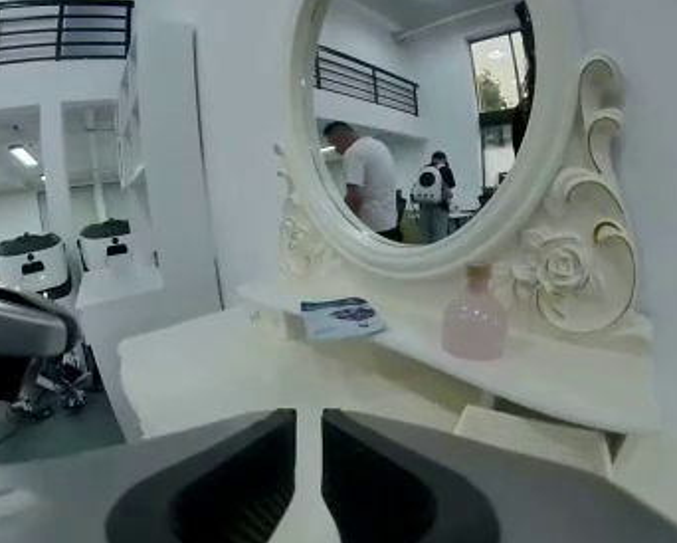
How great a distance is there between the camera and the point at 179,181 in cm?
110.1

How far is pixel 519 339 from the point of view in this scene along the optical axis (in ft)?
1.153

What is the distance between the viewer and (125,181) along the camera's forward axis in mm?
1493

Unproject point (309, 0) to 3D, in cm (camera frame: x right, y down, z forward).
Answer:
(-4.7, -54.5, 47.3)

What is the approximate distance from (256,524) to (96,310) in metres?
1.250

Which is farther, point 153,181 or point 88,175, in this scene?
point 88,175

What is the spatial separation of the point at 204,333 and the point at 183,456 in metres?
0.658

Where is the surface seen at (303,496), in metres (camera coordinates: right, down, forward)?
(-0.030, 0.225, 0.260)

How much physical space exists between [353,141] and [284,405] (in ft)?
1.558

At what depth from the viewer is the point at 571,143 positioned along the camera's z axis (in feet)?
0.892

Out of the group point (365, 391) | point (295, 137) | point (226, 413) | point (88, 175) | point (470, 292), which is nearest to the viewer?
point (470, 292)

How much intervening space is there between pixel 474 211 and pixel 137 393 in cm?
60.1

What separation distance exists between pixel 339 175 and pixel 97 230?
2353mm

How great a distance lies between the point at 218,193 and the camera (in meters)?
1.109

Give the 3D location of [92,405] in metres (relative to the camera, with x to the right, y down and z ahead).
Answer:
(-1.460, 0.830, 1.379)

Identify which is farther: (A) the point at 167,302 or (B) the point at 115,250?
(B) the point at 115,250

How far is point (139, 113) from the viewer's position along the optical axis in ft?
3.114

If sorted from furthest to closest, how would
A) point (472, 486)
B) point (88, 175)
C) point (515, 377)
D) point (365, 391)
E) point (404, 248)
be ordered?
point (88, 175) → point (404, 248) → point (365, 391) → point (515, 377) → point (472, 486)

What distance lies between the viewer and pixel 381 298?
520 mm

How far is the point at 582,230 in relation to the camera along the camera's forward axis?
0.287 meters

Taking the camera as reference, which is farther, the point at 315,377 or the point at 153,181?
the point at 153,181

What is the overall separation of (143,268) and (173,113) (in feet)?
3.113

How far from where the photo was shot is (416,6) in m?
0.374
